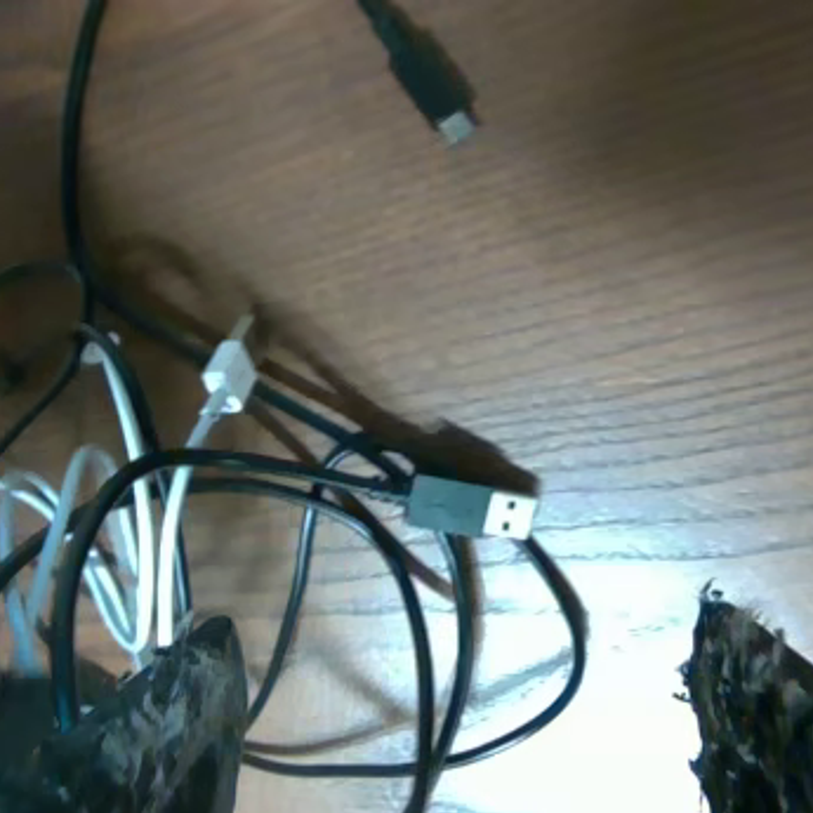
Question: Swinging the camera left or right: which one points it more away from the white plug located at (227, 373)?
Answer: Right

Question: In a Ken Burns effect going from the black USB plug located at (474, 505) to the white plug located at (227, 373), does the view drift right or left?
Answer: Left

